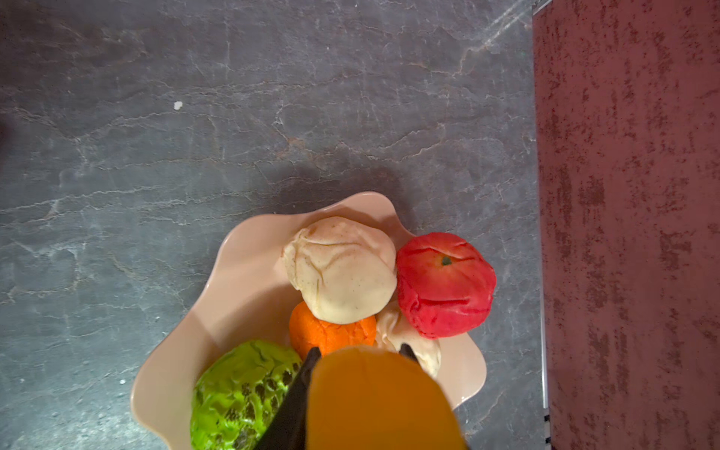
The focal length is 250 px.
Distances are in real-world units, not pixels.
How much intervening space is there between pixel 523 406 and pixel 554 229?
0.256 meters

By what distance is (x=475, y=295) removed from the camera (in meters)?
0.159

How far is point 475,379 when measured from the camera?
223 millimetres

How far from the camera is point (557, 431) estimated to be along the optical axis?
0.405 metres

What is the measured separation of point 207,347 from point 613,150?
0.523 meters

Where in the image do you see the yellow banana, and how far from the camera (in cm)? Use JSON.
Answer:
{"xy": [381, 401], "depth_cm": 6.3}

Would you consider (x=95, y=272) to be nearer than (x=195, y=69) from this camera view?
Yes

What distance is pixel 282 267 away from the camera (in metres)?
0.206

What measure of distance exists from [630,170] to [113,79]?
0.570 m

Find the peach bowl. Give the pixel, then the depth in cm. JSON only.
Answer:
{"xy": [241, 280], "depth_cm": 17.9}

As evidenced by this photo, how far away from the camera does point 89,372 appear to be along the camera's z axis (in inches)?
7.01

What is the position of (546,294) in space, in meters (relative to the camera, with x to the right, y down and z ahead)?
(0.323, 0.121, 0.428)

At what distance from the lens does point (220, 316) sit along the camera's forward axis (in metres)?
0.176

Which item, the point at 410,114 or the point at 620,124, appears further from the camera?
the point at 620,124

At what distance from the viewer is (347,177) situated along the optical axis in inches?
10.25

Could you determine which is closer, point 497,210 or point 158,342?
point 158,342

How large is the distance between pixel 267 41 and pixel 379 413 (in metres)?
0.282

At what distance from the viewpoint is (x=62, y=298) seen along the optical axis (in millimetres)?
175

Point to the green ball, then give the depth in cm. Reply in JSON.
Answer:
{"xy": [241, 393], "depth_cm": 13.8}

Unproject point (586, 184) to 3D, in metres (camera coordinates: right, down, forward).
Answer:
(0.347, -0.048, 0.380)
